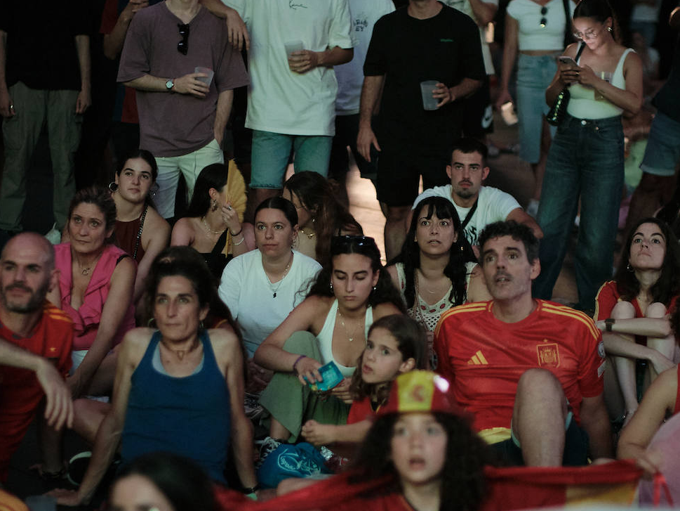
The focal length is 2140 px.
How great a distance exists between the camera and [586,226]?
12846 mm

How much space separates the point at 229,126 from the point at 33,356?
10570 mm

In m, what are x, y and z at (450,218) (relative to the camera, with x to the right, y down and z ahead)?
(0.54, -0.18, 10.47)

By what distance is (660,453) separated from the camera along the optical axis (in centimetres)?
636

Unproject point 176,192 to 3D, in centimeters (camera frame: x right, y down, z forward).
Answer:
(-102, -39, 1337)

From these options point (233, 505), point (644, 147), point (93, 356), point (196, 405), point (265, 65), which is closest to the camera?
point (233, 505)

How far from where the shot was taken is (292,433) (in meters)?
9.18

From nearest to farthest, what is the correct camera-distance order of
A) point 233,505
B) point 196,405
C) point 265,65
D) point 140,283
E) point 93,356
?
point 233,505 < point 196,405 < point 93,356 < point 140,283 < point 265,65

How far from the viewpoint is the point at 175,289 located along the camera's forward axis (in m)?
8.12

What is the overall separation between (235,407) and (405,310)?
5.37 ft

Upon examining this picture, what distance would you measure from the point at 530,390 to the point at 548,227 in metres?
5.37

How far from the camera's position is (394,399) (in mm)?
6130

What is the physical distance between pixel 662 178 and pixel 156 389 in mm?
6954

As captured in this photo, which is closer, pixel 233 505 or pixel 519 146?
pixel 233 505

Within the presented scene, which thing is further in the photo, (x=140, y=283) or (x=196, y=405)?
(x=140, y=283)

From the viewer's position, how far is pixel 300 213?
11.8 m

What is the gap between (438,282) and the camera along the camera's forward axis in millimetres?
10628

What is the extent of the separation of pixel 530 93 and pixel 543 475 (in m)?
11.3

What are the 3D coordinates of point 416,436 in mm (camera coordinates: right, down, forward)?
(212, 500, 5914)

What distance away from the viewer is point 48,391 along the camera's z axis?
7169 mm

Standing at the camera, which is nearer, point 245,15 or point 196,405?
point 196,405

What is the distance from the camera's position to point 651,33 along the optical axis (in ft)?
83.4

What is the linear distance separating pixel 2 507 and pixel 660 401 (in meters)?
2.94
